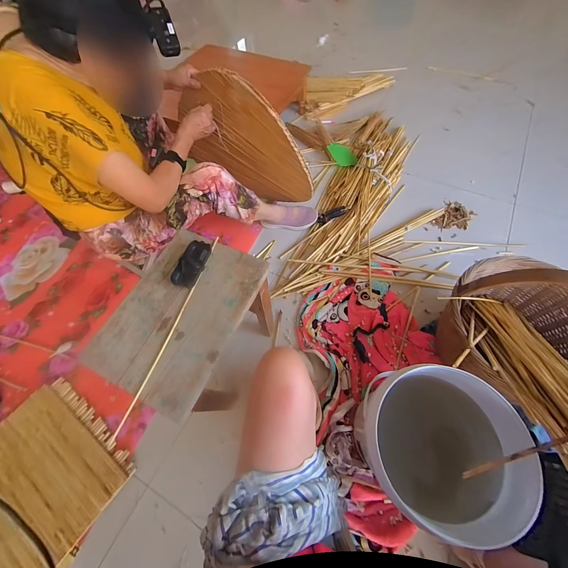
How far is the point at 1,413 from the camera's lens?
868mm

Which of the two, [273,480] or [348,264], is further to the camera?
[348,264]

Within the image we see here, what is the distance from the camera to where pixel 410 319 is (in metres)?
0.941

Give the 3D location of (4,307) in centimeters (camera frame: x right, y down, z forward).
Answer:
(-118.3, 10.1, 108.5)

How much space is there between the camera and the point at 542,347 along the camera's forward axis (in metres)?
0.678

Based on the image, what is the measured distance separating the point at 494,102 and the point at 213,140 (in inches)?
69.04

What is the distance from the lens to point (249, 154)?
955 mm

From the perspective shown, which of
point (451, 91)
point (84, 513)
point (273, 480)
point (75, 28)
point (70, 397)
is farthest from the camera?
point (451, 91)

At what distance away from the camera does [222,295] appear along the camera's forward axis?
545 mm

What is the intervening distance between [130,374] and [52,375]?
0.712m

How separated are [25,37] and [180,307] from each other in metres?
0.614

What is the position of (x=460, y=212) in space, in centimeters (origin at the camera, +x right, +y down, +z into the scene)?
(79.5, -32.4, 115.8)

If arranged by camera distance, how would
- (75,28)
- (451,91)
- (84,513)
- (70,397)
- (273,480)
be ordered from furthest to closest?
(451,91)
(70,397)
(84,513)
(75,28)
(273,480)

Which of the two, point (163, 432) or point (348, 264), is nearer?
point (163, 432)

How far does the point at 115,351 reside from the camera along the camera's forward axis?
1.647 ft

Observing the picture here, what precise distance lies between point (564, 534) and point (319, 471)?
0.585 meters

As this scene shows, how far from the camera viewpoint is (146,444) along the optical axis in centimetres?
80.1

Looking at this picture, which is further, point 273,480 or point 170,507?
point 170,507

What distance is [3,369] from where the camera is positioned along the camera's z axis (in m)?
0.937

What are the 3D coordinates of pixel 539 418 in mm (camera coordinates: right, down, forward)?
(494, 260, 496)

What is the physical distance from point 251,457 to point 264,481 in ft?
0.126

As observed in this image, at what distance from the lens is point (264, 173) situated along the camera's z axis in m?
1.012

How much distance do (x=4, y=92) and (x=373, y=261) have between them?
3.567ft
